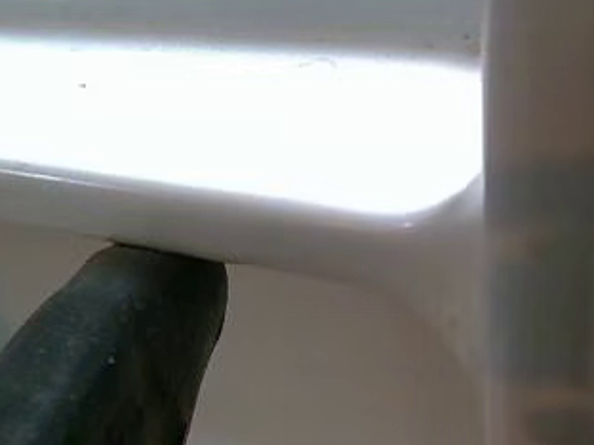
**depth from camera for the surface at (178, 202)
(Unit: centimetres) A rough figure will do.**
The camera is 9 cm from the surface at (178, 202).

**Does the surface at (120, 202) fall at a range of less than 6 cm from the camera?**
No.

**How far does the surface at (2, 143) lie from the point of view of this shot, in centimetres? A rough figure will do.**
10 cm from the camera.

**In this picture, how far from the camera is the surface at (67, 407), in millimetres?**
The surface at (67, 407) sits about 64 mm away.

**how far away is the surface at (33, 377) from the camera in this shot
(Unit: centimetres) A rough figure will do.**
I'd estimate 6 cm.

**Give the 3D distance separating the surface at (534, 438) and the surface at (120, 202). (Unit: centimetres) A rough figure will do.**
5 cm

